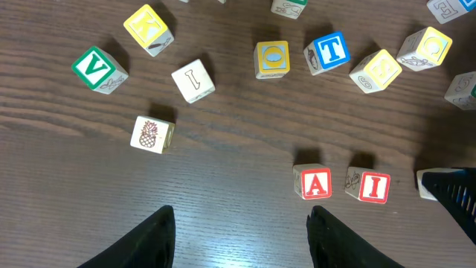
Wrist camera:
(1) Tell me the up/down offset of the cube at (x=326, y=53) relative to the end effector's line of sight in the wrist image. I need it in centimeters.
Solution: Shift 4.0 cm up to line up.
(2) How far is the pineapple block at (x=151, y=138) from the end of the gripper fingers, in centimeters?
Solution: approx 15.6 cm
(3) what's the side-to-side gap from the fingers to the cube at (x=326, y=53)
I need it in centimeters.
Solution: Approximately 8.3 cm right.
